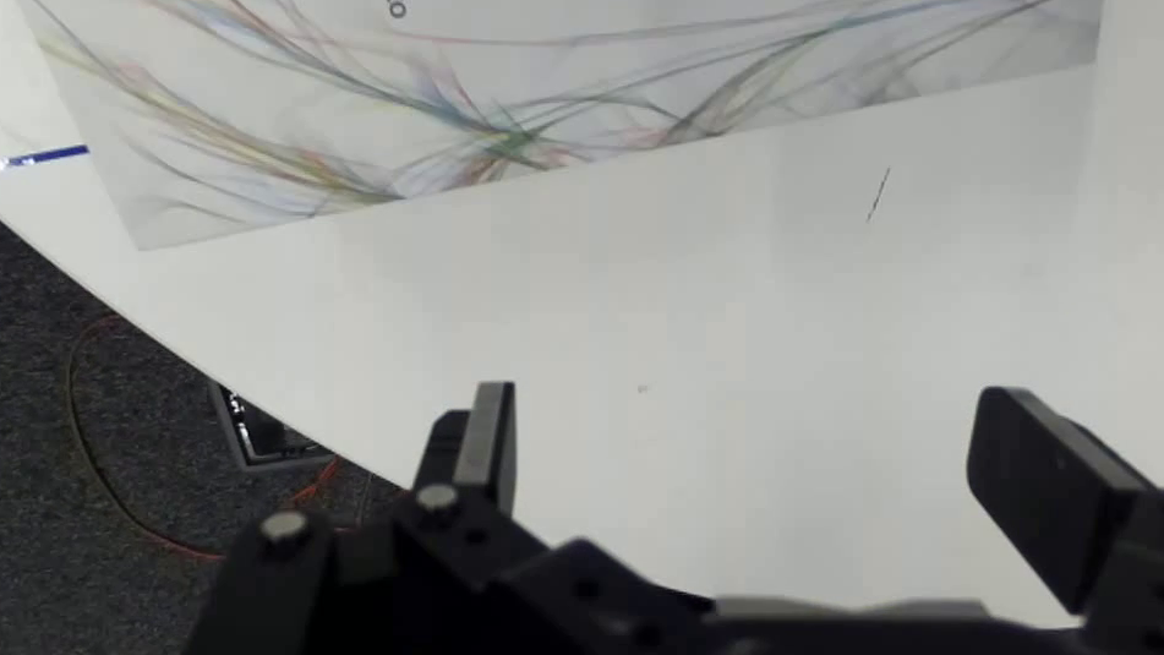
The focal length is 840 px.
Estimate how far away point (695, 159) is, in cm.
29.0
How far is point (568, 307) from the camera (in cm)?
31.1
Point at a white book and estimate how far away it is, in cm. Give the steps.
Pixel: (340, 41)
Edge pixels: (52, 59), (1091, 59)
Size in pixels = 1091 - 52 = 1039 px
Physical size ≈ 23.6 cm
Distance from the camera = focal length * physical size / size in pixels = 840 * 23.6 / 1039 = 19.1 cm
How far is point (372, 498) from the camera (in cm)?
125.7
